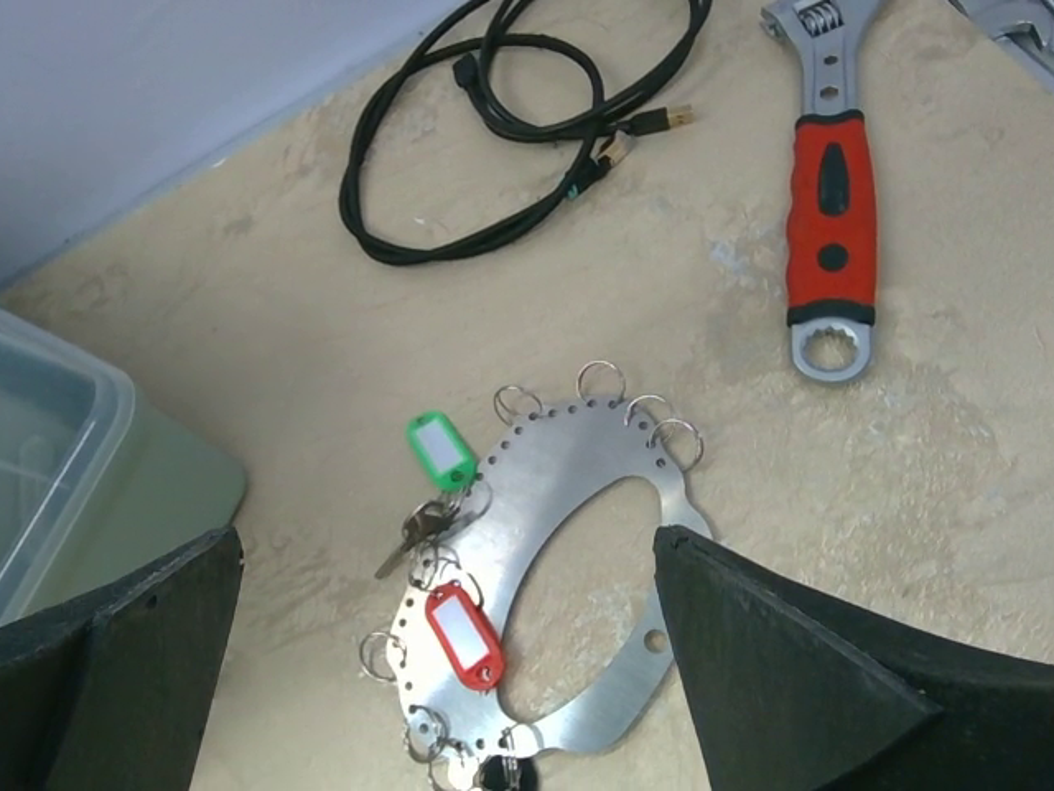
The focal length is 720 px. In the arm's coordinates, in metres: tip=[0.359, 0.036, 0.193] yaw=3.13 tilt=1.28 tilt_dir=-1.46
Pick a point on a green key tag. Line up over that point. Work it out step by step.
Green key tag: at (435, 440)
Going straight down, the gripper lands at: (616, 637)
Error right in the image: about -0.078 m
Error up in the image: about 0.097 m
Image right, in the arm's axes = (cos(yaw), sin(yaw)) = (cos(3.13), sin(3.13)) = (-1.000, 0.012)
Image up, in the arm's axes = (-sin(yaw), cos(yaw)) = (-0.012, -1.000)
Move = error right * image right + error up * image up = -0.078 * (-1.000, 0.012) + 0.097 * (-0.012, -1.000) = (0.077, -0.098) m
Goal = tip + move = (0.359, 0.036) + (0.077, -0.098) = (0.436, -0.062) m
Distance to move = sqrt(0.077^2 + (-0.098)^2) = 0.125 m
Lined up before moving (within 0.02 m)? 0.125 >= 0.02, so no
